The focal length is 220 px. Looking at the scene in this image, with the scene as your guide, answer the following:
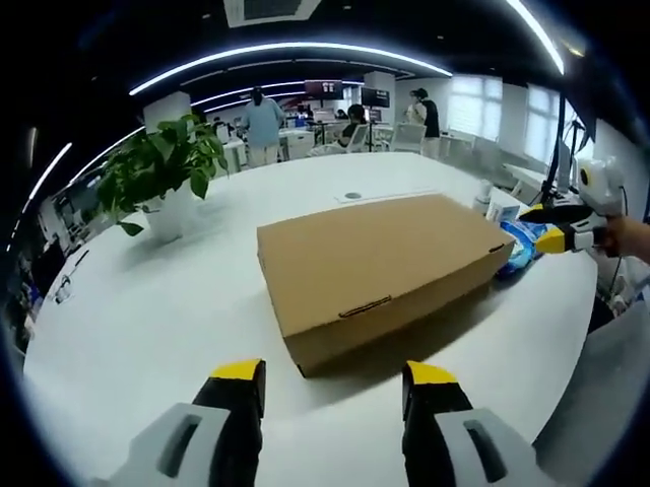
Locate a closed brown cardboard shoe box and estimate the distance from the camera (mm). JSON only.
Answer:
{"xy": [381, 270], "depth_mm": 172}

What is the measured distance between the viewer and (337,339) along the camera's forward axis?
0.499 feet

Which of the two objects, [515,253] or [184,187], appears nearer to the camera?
[515,253]

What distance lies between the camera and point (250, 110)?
6.211 feet

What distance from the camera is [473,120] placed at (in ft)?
10.075

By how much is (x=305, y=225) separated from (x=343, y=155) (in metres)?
0.894

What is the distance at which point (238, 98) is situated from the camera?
416.6 cm

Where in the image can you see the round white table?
[143, 316]

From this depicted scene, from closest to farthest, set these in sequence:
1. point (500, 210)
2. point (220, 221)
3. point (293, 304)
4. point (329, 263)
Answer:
point (293, 304) < point (329, 263) < point (500, 210) < point (220, 221)

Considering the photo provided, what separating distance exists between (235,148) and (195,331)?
3.091 metres

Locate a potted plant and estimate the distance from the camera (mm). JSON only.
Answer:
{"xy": [163, 178], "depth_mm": 302}

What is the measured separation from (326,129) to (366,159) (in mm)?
2343

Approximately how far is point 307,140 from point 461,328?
3.096 meters

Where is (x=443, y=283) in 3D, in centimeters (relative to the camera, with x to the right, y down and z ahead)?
(9.4, 1.7, 16.9)

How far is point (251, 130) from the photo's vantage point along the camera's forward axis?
2.069 meters

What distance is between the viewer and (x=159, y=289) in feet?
0.951

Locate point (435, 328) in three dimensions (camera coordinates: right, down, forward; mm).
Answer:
(119, 76, 227)

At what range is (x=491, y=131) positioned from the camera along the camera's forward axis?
112.29 inches

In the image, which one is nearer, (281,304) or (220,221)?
(281,304)

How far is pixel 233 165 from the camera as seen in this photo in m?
2.548
